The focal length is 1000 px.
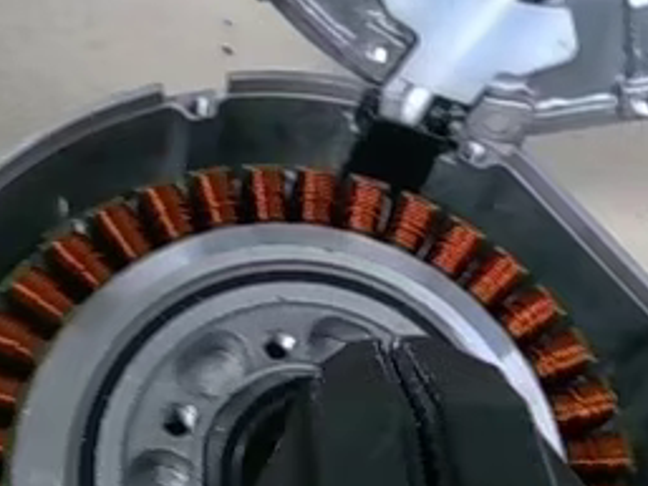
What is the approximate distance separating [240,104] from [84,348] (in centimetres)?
3.4

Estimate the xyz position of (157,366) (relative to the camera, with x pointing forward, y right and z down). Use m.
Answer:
(0.104, -0.017, 0.013)

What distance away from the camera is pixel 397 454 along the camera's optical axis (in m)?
0.071

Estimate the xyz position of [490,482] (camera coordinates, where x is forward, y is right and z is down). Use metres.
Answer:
(0.069, 0.012, 0.017)

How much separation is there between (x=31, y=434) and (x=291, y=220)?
3.8 cm

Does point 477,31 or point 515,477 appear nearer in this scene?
point 515,477

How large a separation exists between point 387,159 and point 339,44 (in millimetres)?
15

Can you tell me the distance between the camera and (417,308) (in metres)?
0.111

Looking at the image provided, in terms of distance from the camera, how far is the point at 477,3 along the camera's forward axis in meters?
0.114

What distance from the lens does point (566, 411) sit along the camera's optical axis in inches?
4.16

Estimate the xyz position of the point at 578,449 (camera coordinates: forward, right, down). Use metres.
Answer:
(0.106, 0.027, 0.022)

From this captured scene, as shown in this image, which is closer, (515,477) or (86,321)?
(515,477)

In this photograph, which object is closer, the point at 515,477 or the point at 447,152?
the point at 515,477

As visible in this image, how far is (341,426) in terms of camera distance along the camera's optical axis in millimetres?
74

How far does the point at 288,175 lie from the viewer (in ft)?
0.382

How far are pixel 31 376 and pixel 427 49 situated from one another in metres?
0.057

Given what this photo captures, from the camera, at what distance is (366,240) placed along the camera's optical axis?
11.3cm

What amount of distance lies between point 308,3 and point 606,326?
50 mm

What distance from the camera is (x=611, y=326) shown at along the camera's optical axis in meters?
0.114

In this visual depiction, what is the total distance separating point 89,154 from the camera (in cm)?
11.3
